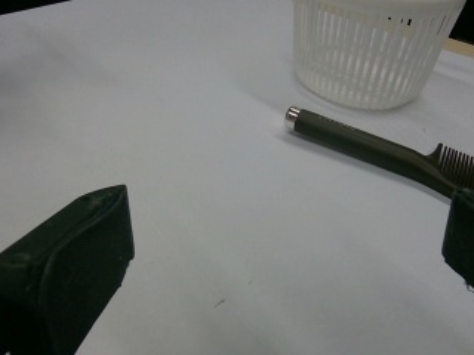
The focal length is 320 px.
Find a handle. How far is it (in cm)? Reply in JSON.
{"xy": [359, 144], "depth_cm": 23.3}
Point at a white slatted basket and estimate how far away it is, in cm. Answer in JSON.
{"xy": [368, 42], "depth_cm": 24.0}
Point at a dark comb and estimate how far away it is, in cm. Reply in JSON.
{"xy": [446, 170], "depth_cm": 22.5}
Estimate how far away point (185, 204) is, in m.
0.213
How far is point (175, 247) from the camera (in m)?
0.190
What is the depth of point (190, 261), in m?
0.184
